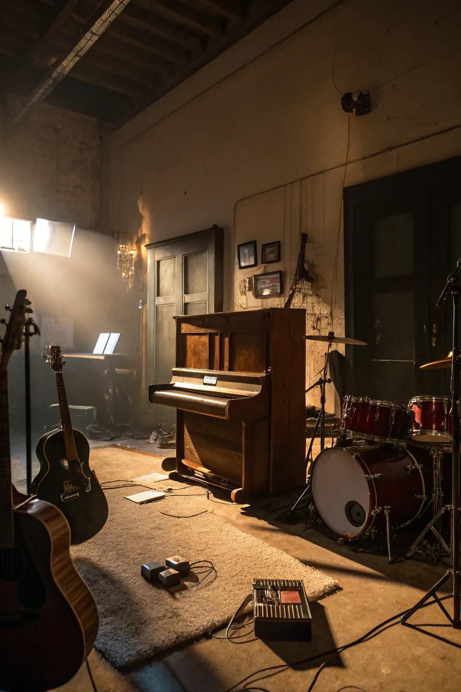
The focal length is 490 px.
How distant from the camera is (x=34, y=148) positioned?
7582 millimetres

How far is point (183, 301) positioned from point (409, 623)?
4.89 meters

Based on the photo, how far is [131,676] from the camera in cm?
177

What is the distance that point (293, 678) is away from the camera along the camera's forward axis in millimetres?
1758

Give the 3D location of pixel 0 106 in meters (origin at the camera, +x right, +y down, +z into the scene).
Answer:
(-3.44, -3.57, 7.24)

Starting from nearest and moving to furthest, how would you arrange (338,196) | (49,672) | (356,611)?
(49,672) < (356,611) < (338,196)

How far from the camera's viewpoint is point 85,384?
712cm

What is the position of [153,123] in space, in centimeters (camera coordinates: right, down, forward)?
(-113, -324, 711)

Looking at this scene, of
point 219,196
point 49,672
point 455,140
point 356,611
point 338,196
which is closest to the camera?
point 49,672

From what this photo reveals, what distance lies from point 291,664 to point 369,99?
4188mm

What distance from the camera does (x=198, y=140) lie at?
6274 mm

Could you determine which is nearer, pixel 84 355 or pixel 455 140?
pixel 455 140

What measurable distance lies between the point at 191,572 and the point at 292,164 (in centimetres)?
394

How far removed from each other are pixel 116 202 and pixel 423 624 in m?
7.36

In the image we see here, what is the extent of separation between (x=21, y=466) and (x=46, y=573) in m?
3.58

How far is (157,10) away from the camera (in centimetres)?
540

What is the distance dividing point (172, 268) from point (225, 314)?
287 cm

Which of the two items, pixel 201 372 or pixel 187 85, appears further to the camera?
pixel 187 85

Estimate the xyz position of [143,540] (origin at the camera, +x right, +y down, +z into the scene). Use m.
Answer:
(-0.53, 1.19, 2.96)

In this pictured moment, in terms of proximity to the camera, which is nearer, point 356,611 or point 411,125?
point 356,611

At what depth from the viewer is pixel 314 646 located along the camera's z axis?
6.41ft

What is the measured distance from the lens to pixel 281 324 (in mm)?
3751

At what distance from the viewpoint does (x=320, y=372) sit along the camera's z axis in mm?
4576
